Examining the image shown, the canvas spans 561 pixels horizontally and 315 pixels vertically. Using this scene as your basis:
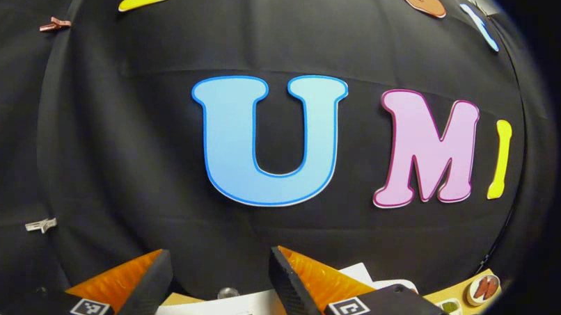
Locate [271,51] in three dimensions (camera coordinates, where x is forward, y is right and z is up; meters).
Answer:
(0.445, -0.004, 0.266)

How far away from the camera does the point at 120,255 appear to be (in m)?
0.468

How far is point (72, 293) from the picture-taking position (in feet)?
0.166

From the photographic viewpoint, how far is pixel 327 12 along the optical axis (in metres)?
0.436

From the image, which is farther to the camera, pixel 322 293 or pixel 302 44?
pixel 302 44

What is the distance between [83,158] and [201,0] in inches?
23.70

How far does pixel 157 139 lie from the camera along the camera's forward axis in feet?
1.490

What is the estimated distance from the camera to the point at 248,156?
0.459 metres

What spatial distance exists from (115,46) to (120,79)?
0.433 feet

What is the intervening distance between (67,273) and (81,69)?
76.8cm

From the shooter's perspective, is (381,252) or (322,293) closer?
(322,293)

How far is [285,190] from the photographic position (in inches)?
18.40

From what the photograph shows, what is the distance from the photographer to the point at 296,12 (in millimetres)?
437

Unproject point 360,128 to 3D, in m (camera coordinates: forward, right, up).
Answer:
(0.462, 0.178, 0.070)

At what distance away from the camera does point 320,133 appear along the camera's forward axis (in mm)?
458

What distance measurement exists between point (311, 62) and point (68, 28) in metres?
0.802

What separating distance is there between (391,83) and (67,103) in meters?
0.868

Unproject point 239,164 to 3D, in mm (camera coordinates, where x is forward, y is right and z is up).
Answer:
(461, -85, -17)

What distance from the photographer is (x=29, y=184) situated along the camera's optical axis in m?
0.314

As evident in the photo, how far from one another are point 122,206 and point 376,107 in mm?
672
